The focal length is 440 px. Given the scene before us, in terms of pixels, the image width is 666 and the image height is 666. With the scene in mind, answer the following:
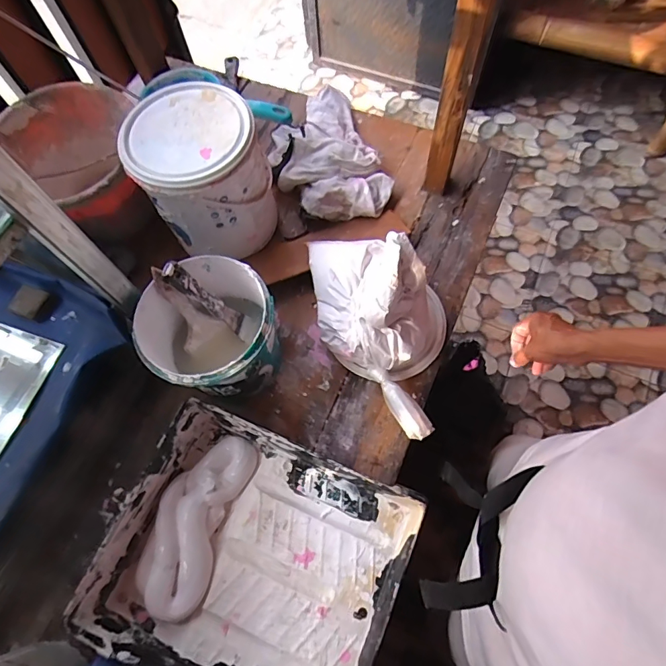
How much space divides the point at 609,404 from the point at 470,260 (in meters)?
0.934

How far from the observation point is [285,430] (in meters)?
0.634

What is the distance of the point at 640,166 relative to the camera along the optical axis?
5.713 ft

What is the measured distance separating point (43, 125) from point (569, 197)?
1690 millimetres

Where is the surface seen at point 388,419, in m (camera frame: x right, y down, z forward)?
(0.081, 0.125, 0.635)

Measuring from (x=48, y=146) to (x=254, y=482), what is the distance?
0.672 metres

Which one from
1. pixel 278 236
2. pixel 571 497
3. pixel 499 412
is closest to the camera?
pixel 571 497

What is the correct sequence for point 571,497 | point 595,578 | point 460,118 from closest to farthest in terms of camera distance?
point 595,578, point 571,497, point 460,118

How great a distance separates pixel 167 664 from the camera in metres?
0.511

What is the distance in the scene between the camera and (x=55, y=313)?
0.700 meters

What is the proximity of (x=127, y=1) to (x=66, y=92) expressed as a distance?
191 mm

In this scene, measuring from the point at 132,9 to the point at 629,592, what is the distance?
998mm

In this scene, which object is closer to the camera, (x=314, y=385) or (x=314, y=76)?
(x=314, y=385)

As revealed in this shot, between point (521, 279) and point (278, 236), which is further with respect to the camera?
point (521, 279)

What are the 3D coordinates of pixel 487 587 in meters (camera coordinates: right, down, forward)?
(0.144, 0.237, 0.407)

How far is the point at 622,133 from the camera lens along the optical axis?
1.803 meters

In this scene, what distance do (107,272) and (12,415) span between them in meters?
0.841

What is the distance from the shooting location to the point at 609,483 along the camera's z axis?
29.2 cm

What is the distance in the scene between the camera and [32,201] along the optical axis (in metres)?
0.380

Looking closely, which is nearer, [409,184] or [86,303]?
[86,303]

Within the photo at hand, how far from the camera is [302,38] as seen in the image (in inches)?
82.57

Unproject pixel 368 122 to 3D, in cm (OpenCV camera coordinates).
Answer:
(6.9, -41.4, 85.9)

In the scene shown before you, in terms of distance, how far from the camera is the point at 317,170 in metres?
0.760
